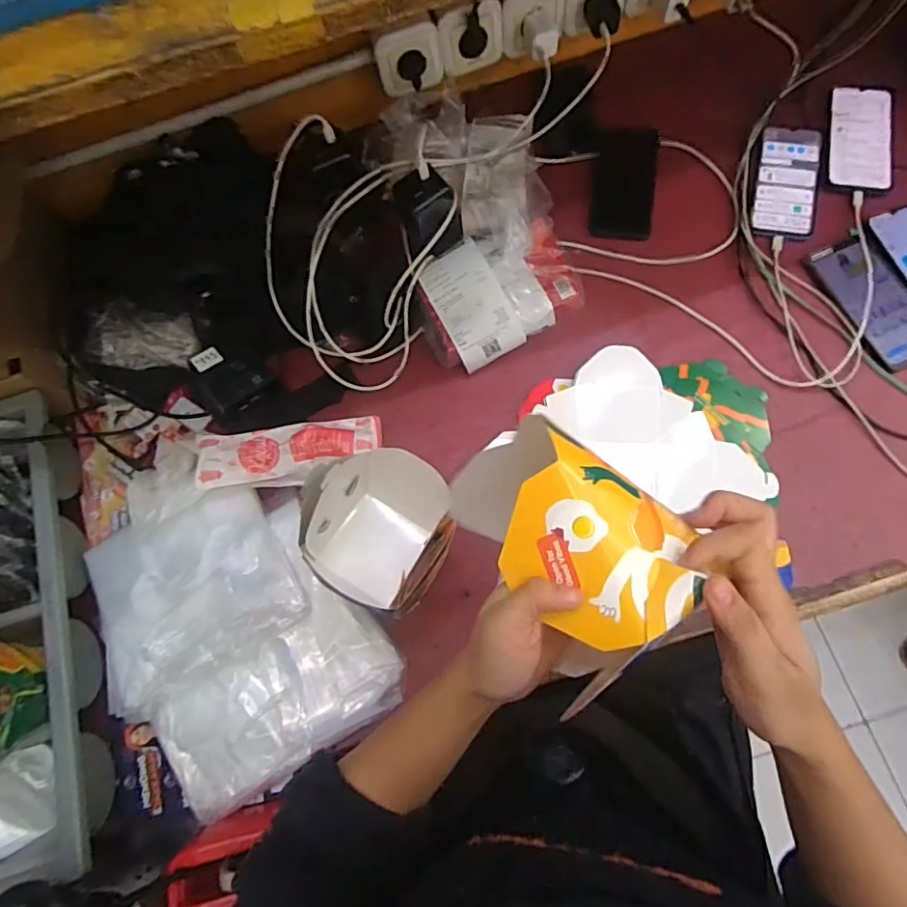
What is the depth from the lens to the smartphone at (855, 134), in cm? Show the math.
Edges: (860, 87), (859, 190)
True size parallel to the image plane ≈ 13.3 cm
Size in the image = √((860 − 859)² + (190 − 87)²) = 103 px
Focal length ≈ 550 px
Distance = focal length × true size ÷ size in the image = 550 × 13.3 ÷ 103 = 71.0 cm
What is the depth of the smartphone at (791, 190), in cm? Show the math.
Edges: (791, 129), (781, 236)
True size parallel to the image plane ≈ 13.7 cm
Size in the image = √((791 − 781)² + (236 − 129)²) = 107 px
Distance = focal length × true size ÷ size in the image = 550 × 13.7 ÷ 107 = 70.4 cm
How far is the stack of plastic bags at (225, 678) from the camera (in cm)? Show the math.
Edges: (120, 530), (288, 779)
True size parallel to the image plane ≈ 31.9 cm
Size in the image = √((288 − 120)² + (779 − 530)²) = 300 px
Distance = focal length × true size ÷ size in the image = 550 × 31.9 ÷ 300 = 58.5 cm
